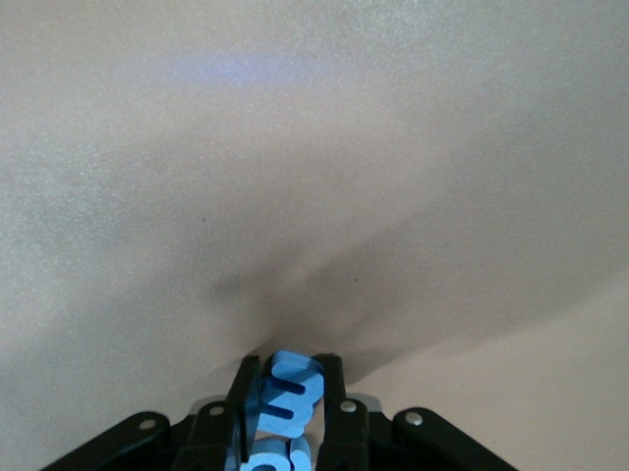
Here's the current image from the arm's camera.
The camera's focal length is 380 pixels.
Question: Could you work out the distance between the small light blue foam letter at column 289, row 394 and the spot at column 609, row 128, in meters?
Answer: 0.155 m

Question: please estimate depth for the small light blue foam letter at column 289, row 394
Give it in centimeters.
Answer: 15.1 cm

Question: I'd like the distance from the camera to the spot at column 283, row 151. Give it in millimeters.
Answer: 129 mm

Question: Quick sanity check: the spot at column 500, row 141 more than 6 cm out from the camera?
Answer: yes

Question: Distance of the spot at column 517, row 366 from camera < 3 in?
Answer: no

